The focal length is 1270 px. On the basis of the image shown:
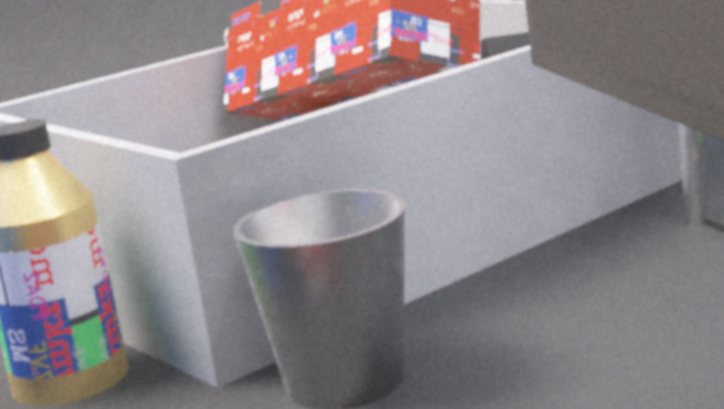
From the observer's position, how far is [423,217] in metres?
0.71

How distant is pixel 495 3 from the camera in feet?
3.10

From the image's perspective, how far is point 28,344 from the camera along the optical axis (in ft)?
2.12

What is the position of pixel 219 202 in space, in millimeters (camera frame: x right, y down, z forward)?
(-70, -1, 629)

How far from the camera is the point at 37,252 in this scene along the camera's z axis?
63.1cm

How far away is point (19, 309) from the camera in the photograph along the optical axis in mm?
641

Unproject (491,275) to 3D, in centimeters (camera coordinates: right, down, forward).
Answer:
(7.5, 4.1, 73.8)

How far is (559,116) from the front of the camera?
2.534 feet

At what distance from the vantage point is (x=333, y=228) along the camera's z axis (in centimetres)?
64.1

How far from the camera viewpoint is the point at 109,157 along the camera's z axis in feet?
2.19

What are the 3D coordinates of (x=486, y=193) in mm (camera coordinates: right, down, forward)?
(73, -7, 743)

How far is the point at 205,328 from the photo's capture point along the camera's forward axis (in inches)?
25.07

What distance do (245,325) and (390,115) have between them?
0.14m

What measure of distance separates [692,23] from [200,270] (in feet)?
1.01
